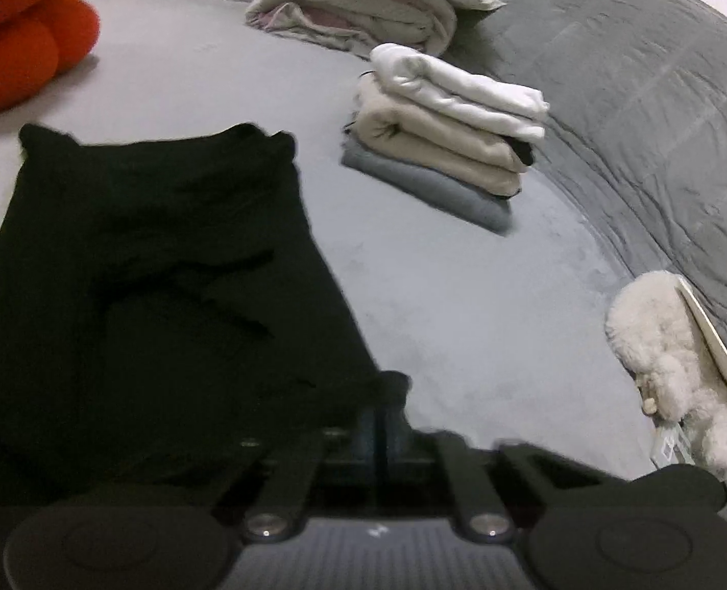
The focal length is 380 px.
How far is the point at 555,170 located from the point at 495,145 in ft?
1.259

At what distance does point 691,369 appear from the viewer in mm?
312

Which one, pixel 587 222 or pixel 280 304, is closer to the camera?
pixel 280 304

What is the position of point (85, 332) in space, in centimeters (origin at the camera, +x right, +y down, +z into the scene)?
(-12.5, 1.4, 13.7)

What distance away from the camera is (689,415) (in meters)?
0.296

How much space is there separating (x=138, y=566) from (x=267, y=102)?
452mm

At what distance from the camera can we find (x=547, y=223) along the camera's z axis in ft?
1.611

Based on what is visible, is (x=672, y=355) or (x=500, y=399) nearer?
(x=500, y=399)

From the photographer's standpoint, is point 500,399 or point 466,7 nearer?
point 500,399

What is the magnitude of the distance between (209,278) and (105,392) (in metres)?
0.084

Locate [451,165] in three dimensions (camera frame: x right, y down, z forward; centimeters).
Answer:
(8.7, -13.1, 36.3)

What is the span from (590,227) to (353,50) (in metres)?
0.649

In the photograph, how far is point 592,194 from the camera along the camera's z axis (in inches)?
23.28

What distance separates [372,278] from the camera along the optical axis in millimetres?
263

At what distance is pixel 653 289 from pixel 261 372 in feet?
1.527

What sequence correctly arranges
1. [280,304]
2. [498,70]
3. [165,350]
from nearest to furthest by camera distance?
1. [165,350]
2. [280,304]
3. [498,70]

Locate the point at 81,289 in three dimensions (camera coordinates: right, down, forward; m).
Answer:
(-0.133, -0.005, 0.145)

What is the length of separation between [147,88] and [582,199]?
2.207 feet

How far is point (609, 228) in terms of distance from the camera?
0.547m

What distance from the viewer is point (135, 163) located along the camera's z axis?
222 mm

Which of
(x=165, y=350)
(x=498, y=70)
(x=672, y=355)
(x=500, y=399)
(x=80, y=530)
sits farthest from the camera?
(x=498, y=70)

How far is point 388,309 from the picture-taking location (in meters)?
0.249

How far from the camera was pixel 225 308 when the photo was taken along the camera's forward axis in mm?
186
